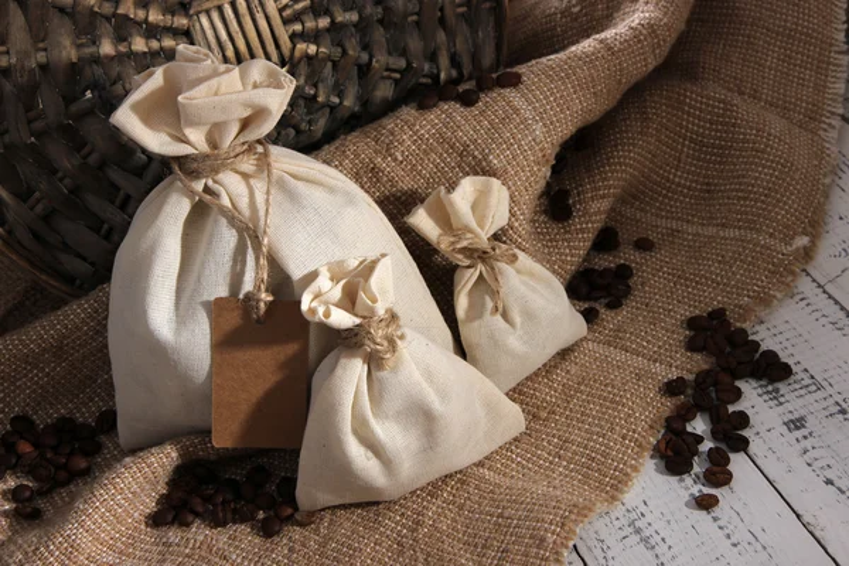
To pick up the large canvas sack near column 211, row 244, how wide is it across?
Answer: 14.4 cm
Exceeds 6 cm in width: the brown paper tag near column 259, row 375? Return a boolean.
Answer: false
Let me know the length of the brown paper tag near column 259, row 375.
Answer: 6.7 cm
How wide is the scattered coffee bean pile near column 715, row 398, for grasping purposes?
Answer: 6.2 cm
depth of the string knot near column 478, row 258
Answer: 76.5 cm
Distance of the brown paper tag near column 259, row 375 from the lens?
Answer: 72.3 cm
